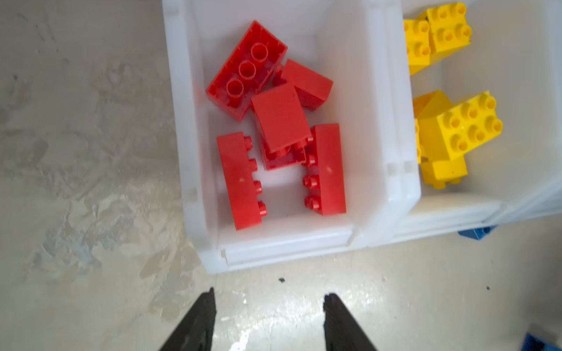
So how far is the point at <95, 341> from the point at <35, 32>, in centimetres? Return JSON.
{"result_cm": 22.9}
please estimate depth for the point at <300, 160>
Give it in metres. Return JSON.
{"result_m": 0.182}
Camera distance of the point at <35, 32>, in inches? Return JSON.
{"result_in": 6.8}
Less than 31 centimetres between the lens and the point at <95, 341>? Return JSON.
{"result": true}
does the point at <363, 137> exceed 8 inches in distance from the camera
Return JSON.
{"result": false}
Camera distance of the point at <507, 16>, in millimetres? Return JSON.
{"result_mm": 177}
